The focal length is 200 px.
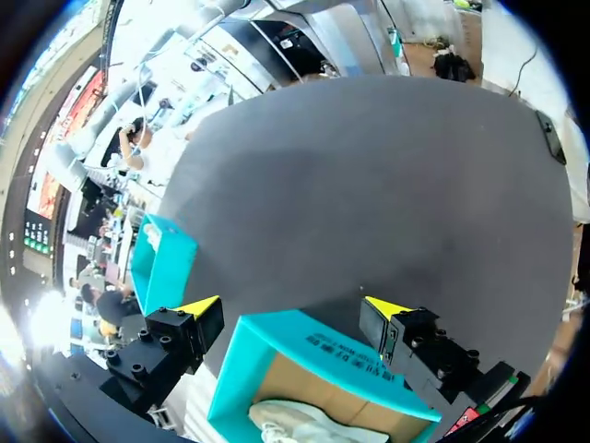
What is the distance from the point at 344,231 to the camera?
34.7cm

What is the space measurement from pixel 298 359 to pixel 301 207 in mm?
298

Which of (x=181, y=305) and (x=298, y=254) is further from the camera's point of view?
(x=181, y=305)

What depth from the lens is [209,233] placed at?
575 mm

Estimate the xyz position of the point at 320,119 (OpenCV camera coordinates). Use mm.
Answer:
(72, -281, 458)

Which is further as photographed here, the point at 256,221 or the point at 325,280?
the point at 256,221

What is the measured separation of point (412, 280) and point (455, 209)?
143 mm

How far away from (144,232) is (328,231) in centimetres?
83.0

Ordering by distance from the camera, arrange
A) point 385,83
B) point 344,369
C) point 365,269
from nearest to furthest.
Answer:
point 344,369 < point 365,269 < point 385,83

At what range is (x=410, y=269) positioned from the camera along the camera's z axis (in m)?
0.265

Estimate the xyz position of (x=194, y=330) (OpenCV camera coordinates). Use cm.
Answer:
(-4.6, 4.8, 7.2)

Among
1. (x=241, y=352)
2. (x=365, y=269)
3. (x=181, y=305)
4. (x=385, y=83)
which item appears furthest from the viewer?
(x=181, y=305)

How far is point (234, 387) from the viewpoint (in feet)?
0.848

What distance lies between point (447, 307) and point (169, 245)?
2.256ft

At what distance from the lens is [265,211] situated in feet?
1.523

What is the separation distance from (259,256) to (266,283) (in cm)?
6.8

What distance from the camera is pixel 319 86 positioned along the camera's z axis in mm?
505

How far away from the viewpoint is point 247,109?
0.699 m

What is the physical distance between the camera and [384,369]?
188 millimetres

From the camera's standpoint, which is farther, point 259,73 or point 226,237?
point 259,73

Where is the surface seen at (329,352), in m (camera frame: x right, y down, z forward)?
(0.048, 0.166, 0.216)

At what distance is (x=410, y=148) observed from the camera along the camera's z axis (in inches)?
12.24

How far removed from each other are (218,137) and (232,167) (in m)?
0.279
